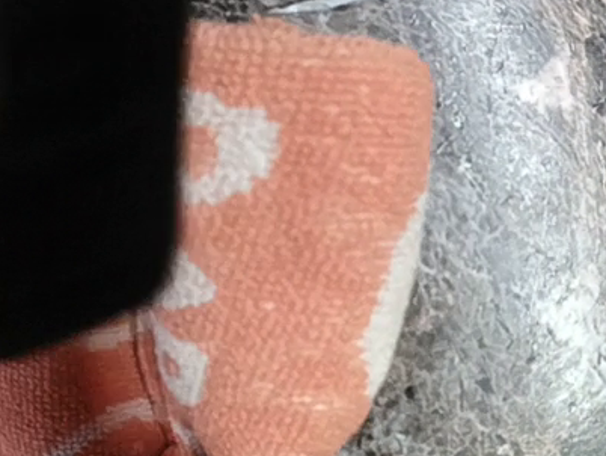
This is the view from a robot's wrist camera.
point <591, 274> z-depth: 10.6 centimeters
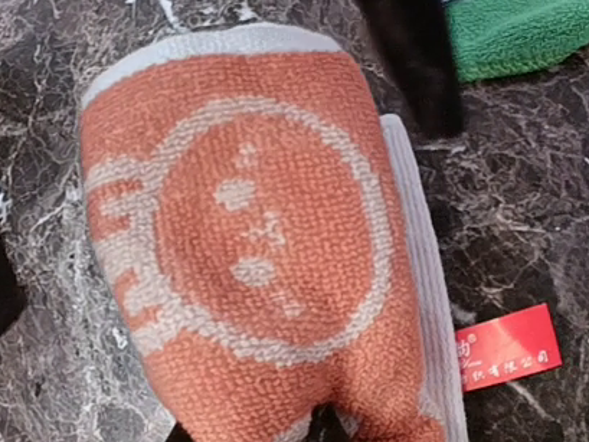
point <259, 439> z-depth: 7.5 centimeters
